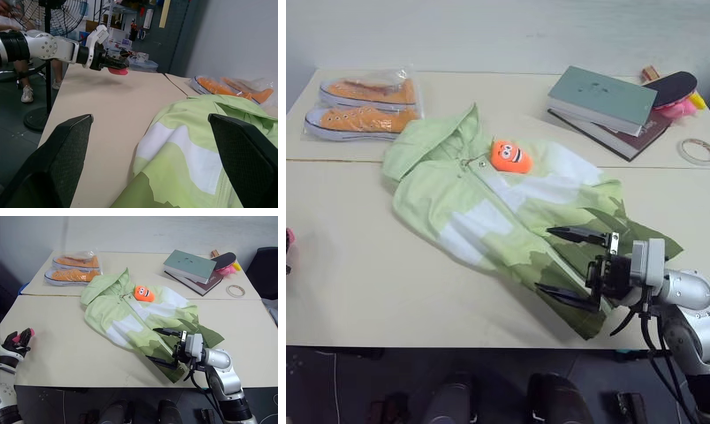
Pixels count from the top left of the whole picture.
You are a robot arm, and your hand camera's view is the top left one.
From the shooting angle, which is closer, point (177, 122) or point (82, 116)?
point (82, 116)

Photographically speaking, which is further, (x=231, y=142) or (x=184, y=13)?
(x=184, y=13)

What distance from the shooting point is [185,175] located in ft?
0.652

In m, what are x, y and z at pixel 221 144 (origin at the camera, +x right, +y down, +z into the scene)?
(0.044, 0.021, 0.089)

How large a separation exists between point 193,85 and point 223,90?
11.6cm

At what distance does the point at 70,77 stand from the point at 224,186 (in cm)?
45.1

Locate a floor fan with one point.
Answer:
(65, 18)

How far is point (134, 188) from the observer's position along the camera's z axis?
0.147 meters

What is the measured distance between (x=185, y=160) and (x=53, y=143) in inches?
7.69

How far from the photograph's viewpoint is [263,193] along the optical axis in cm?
6.1

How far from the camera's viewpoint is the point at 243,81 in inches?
23.97

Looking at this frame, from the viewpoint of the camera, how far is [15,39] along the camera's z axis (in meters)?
0.324

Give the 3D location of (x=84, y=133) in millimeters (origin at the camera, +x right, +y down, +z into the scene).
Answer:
(-28, 16, 90)

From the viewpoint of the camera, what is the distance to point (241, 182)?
0.072 meters

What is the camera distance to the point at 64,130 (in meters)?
0.073

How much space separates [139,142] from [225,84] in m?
0.458

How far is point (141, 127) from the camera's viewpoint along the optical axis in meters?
0.337

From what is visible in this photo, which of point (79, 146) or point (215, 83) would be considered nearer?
point (79, 146)
